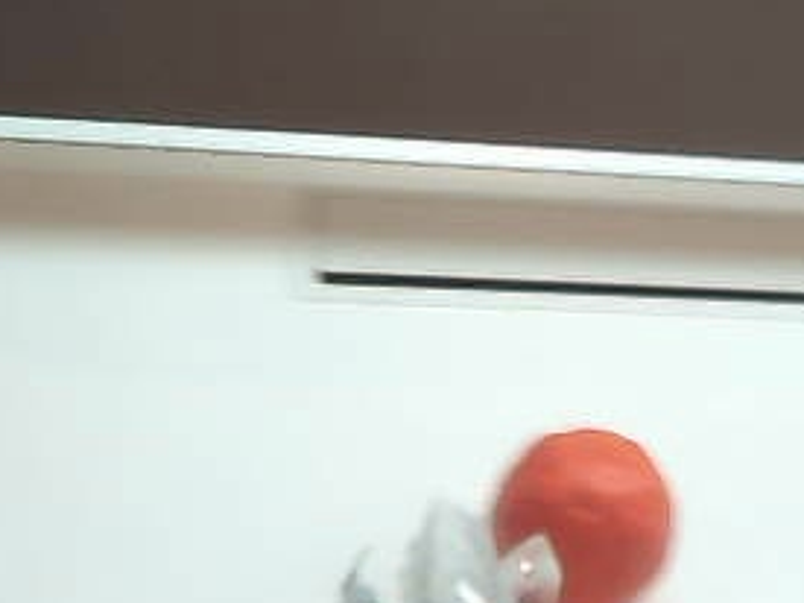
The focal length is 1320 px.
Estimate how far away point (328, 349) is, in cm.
66.8
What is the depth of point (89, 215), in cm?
74.6
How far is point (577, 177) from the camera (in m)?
0.858
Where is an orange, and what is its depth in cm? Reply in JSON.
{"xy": [592, 493], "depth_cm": 50.3}
